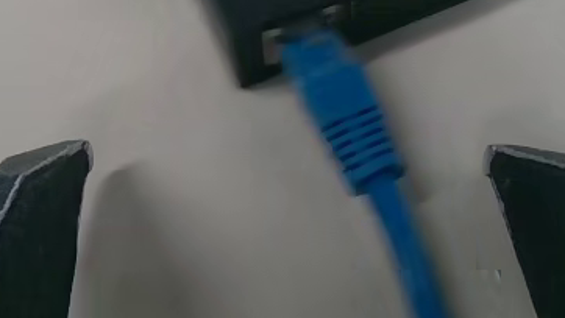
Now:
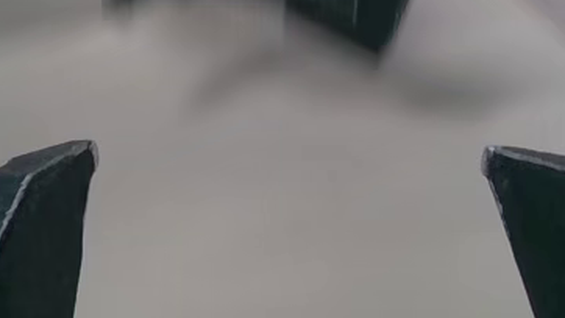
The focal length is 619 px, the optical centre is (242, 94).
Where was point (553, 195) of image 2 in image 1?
on the gripper
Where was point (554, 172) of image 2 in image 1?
on the gripper
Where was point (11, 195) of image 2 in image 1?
on the gripper
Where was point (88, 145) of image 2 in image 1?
on the gripper
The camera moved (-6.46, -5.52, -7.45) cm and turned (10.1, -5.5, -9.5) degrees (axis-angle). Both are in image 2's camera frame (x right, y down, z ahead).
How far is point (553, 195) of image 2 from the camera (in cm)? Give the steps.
Match in image 1: it moves with the camera, so can't triangulate
Depth ≈ 8.4 cm
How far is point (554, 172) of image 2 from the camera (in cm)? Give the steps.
Match in image 1: it moves with the camera, so can't triangulate
Depth ≈ 8.3 cm
